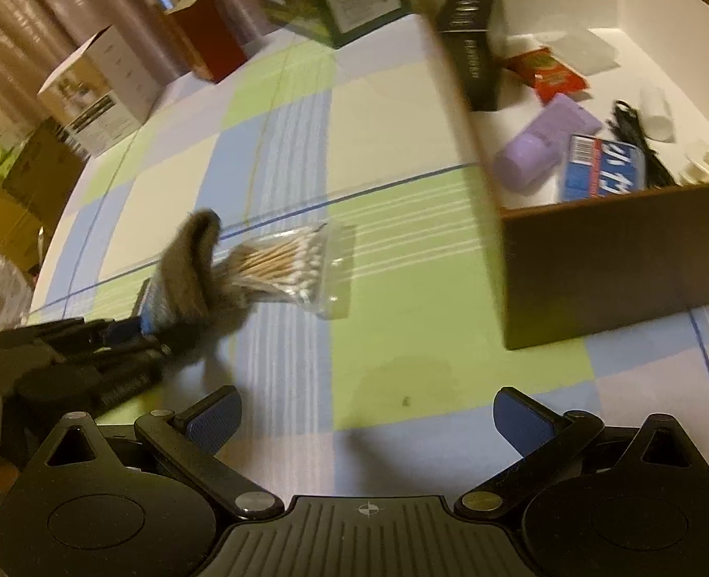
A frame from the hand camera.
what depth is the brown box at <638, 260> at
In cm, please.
11.7 centimetres
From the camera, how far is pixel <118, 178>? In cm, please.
48.1 centimetres
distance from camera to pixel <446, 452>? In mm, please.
182 millimetres
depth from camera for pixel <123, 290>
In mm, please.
347 millimetres
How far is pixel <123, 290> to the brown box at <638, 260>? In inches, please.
16.3 inches
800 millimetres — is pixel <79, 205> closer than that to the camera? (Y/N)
Y
